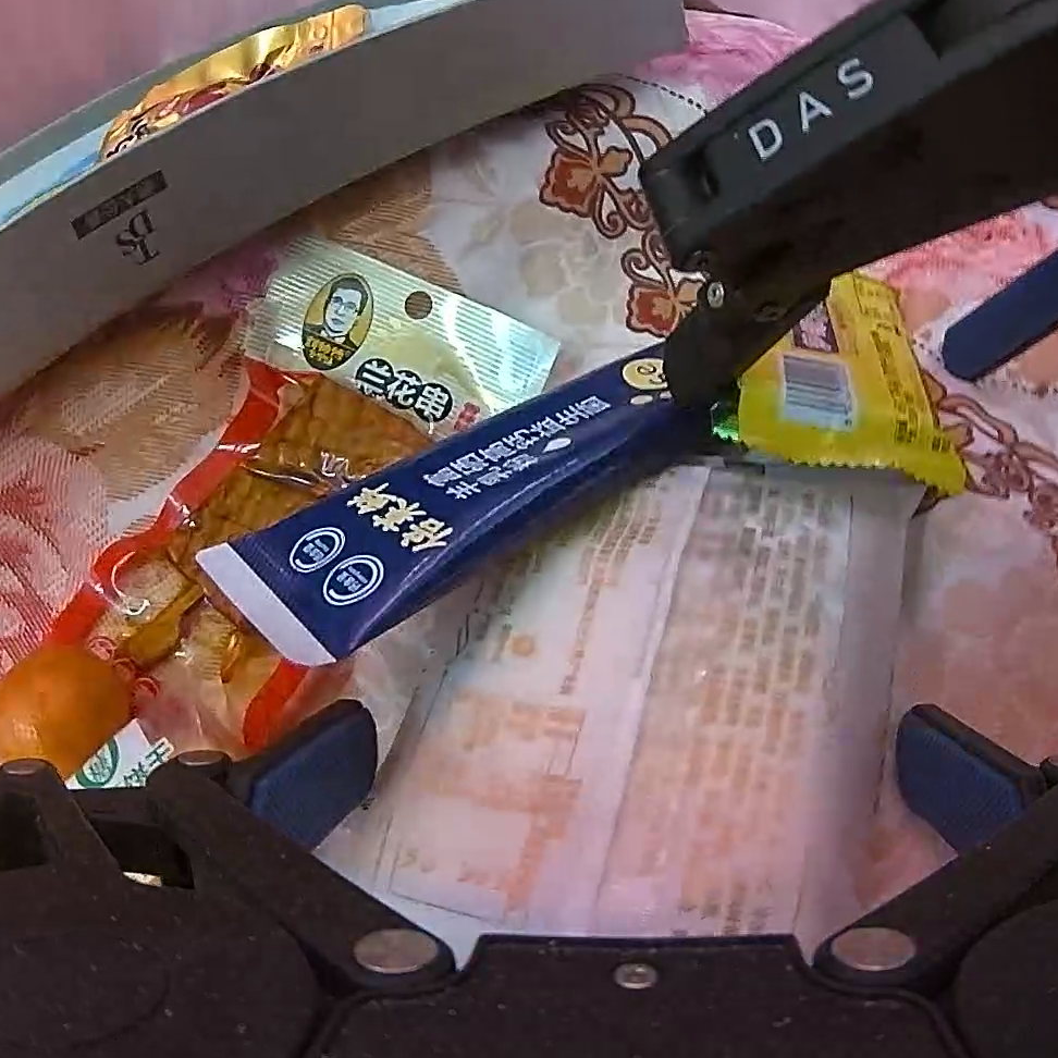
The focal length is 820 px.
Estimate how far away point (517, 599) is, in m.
0.155
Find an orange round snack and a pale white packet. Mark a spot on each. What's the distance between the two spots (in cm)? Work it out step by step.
Orange round snack: at (61, 701), depth ≈ 13.5 cm
Pale white packet: at (654, 735), depth ≈ 12.9 cm
Difference in the image plane ≈ 12.1 cm
Depth difference = 13.5 − 12.9 = 0.6 cm
Distance = √(difference in the image plane² + depth difference²) = √(12.1² + 0.6²) = 12.1 cm
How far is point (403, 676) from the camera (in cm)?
15.0
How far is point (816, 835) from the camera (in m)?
0.118
